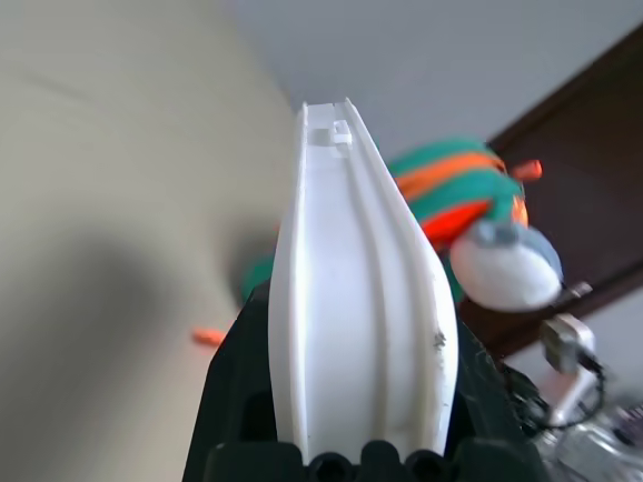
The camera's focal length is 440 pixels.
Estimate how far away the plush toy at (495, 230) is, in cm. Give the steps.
Physical span: about 15.4 cm
Edges: (450, 140), (535, 308)
Span in pixels = sqrt((535 - 450)^2 + (308 - 140)^2) = 188 px
Depth = focal length * physical span / span in pixels = 440 * 15.4 / 188 = 36.0 cm
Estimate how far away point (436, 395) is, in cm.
7.4
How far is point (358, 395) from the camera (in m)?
0.075
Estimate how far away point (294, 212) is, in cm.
9.8
